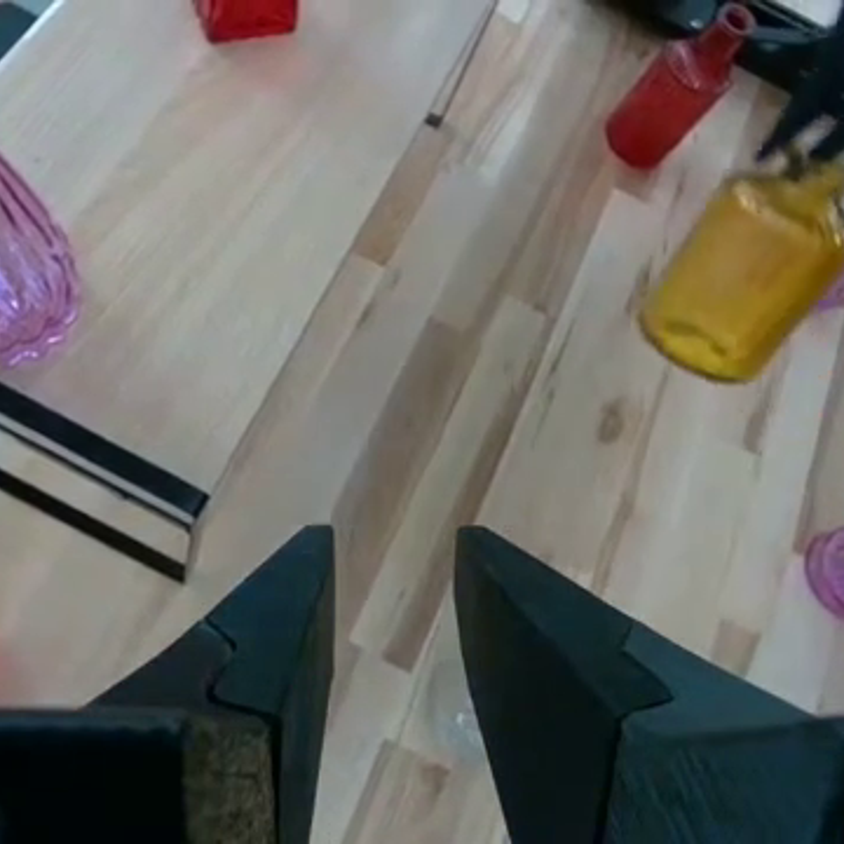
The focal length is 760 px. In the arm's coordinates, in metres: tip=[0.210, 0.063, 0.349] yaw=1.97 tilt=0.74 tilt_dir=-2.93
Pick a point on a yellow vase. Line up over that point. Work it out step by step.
Yellow vase: at (760, 259)
Where the gripper would land: (250, 687)
Error right in the image: about 0.185 m
Error up in the image: about 0.154 m
Image right, in the arm's axes = (cos(yaw), sin(yaw)) = (cos(1.97), sin(1.97)) = (-0.389, 0.921)
Image up, in the arm's axes = (-sin(yaw), cos(yaw)) = (-0.921, -0.389)
Move = error right * image right + error up * image up = 0.185 * (-0.389, 0.921) + 0.154 * (-0.921, -0.389) = (-0.214, 0.110) m
New position = tip + move = (0.210, 0.063) + (-0.214, 0.110) = (-0.004, 0.173) m
Length of the move = sqrt((-0.214)^2 + 0.110^2) = 0.241 m
Lined up before moving (within 0.02 m)? 0.241 >= 0.02, so no
